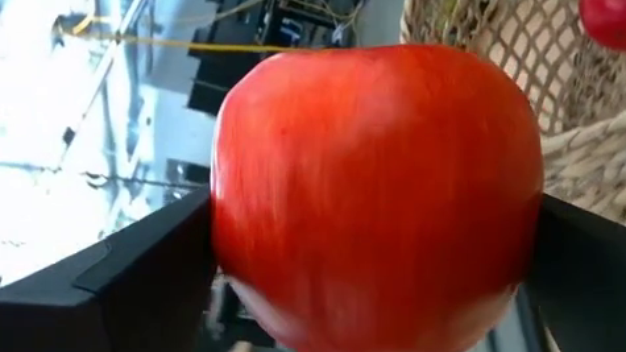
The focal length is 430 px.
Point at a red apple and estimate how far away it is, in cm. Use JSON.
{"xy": [377, 187], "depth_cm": 7.0}
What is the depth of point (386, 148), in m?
0.070
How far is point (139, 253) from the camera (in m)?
0.067
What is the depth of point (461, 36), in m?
0.416
